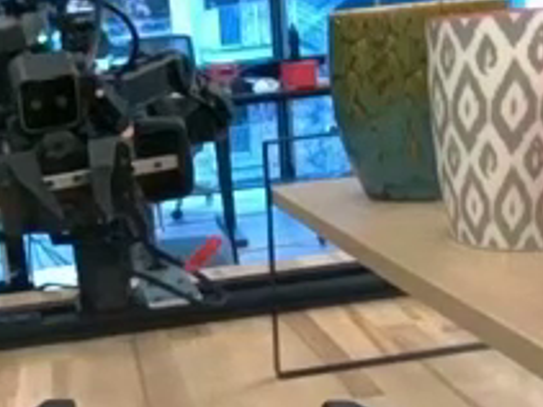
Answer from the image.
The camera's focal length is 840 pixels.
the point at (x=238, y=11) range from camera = 425.2 cm
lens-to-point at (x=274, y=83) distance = 397.6 cm
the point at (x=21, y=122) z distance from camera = 58.5 cm
